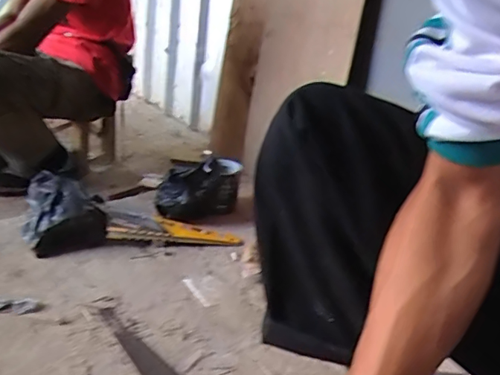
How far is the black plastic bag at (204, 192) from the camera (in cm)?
126.3
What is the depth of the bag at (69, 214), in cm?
108.1
